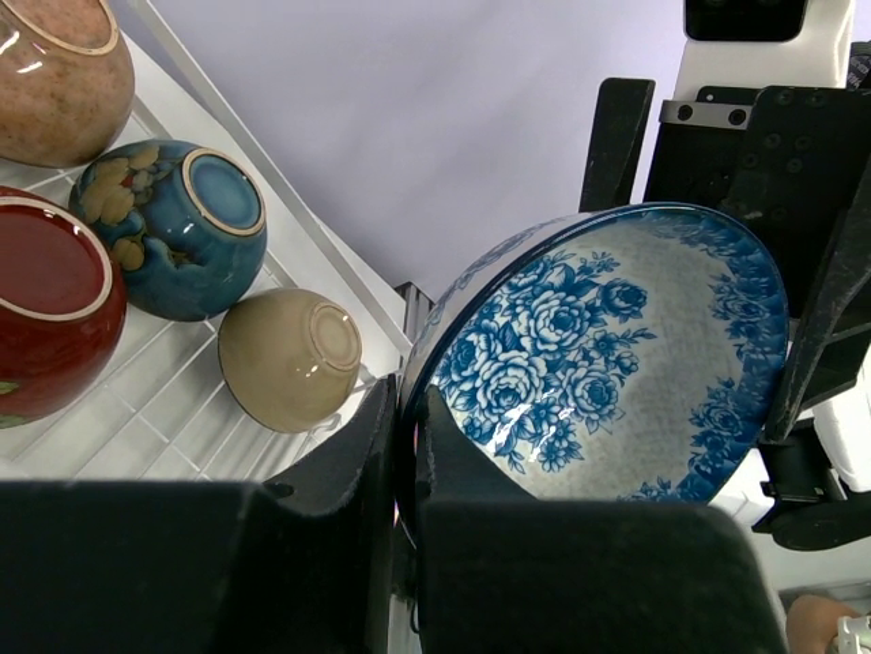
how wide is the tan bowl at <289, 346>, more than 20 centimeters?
nope
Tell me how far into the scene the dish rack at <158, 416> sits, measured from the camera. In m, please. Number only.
0.360
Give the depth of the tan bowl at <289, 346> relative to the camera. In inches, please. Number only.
14.1
